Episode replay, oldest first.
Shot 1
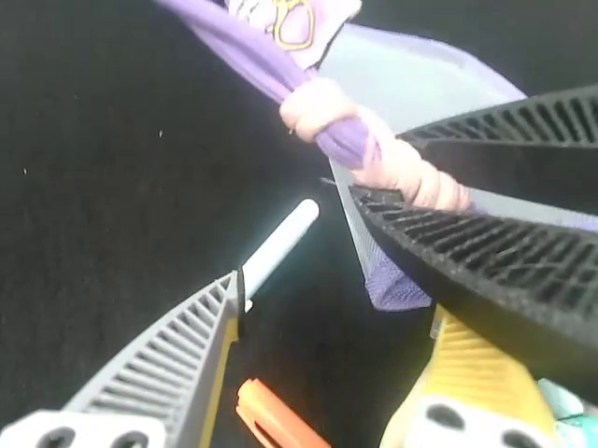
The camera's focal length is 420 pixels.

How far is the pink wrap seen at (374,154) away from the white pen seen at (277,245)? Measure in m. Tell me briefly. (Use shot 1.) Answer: Best guess: 0.113 m.
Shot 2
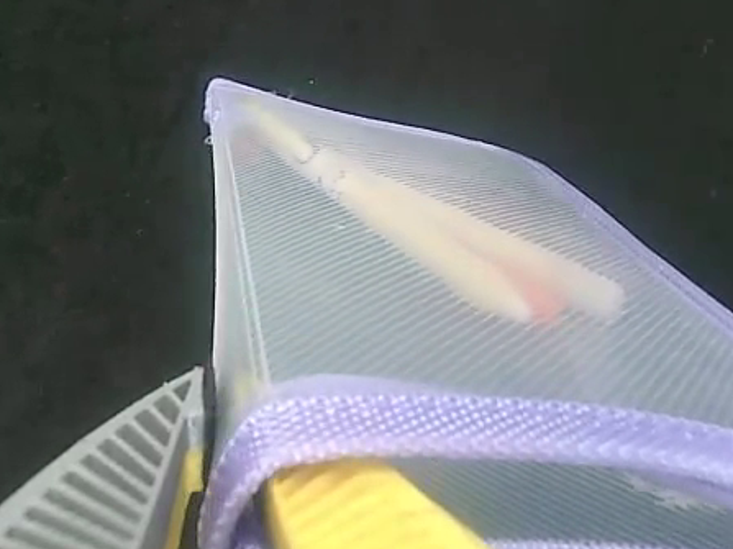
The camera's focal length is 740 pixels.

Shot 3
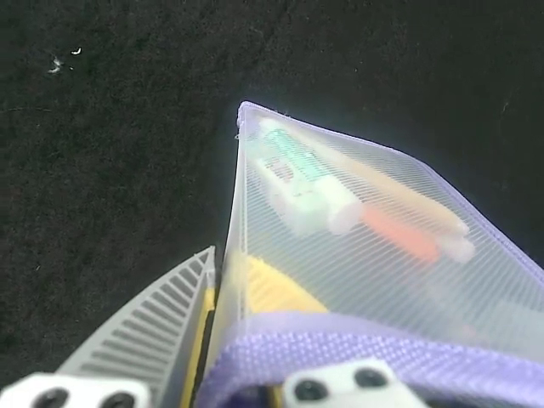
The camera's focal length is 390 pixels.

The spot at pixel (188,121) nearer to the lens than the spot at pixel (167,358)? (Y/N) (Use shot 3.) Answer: N
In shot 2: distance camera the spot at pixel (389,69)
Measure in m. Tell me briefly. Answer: Somewhere near 0.296 m.
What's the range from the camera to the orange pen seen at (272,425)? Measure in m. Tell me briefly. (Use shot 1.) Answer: 0.163 m or so.
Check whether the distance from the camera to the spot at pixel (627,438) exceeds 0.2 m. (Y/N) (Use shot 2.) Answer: N
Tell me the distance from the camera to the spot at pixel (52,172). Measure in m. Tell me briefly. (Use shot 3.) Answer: 0.241 m, roughly.
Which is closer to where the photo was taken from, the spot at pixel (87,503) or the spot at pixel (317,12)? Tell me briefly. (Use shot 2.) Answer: I'd say the spot at pixel (87,503).
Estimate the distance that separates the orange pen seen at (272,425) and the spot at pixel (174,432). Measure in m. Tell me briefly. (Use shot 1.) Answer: I'd say 0.100 m.
